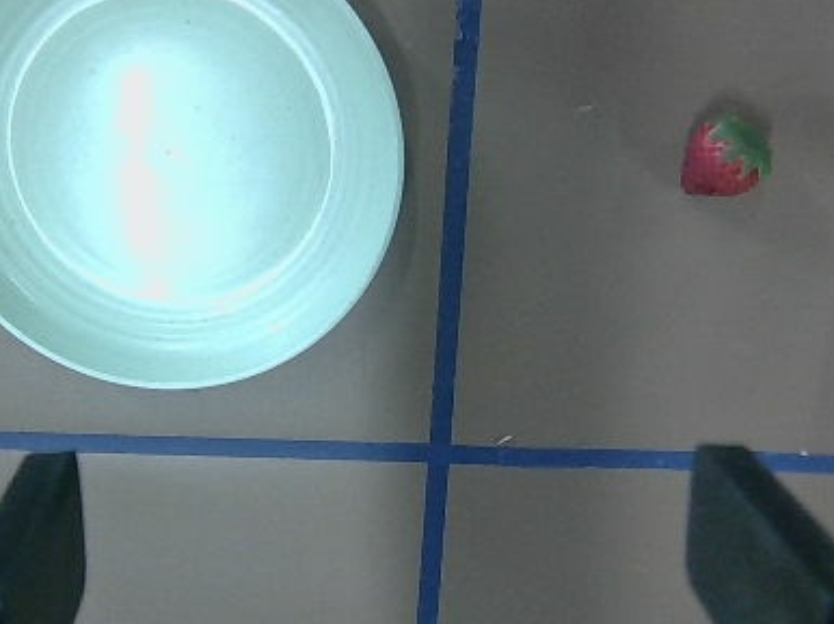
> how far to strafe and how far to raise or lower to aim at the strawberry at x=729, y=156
right by 0.146 m, up by 0.015 m
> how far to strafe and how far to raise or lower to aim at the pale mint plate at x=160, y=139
left by 0.080 m, up by 0.018 m
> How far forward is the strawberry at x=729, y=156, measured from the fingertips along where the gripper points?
roughly 0.247 m
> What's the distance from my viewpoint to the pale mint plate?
roughly 0.422 m
